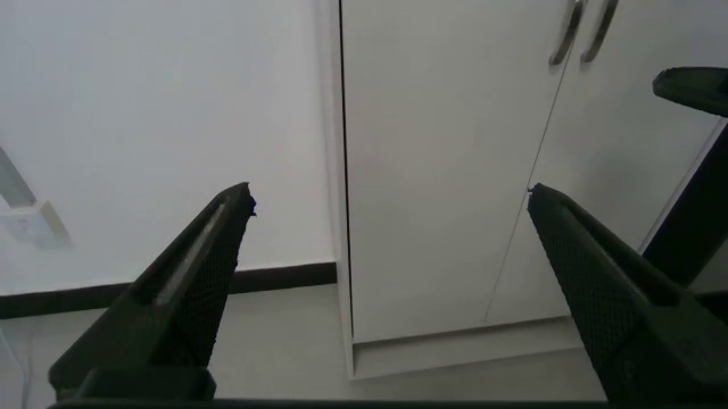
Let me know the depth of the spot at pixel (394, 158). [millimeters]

332

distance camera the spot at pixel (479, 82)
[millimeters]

305

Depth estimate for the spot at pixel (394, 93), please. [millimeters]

297

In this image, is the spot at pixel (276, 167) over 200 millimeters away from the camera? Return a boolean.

True

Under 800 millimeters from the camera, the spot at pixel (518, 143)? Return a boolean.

True

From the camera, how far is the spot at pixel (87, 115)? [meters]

0.47

